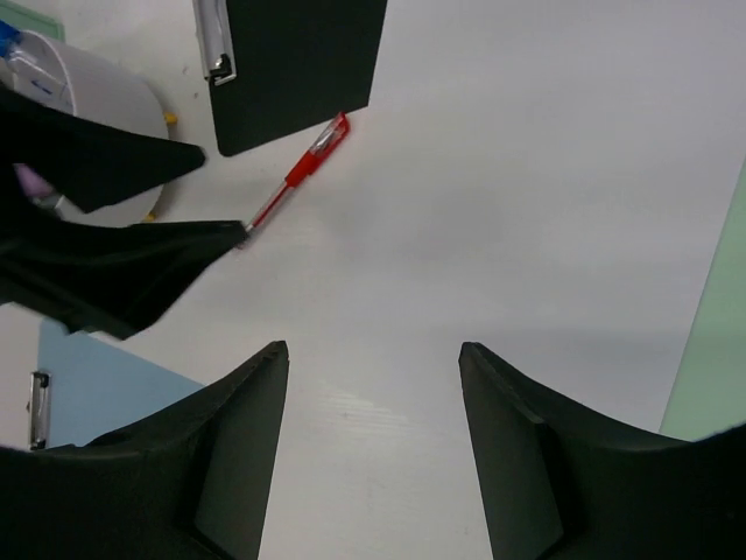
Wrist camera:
Input: how far is the red pen off the gripper centerline, left or right, in cm? A rough figure will do.
Output: 3 centimeters to the left
Input: How far forward is the red pen, measured from the fingertips along where the gripper points, in cm? A rough figure will do.
Output: ~21 centimeters
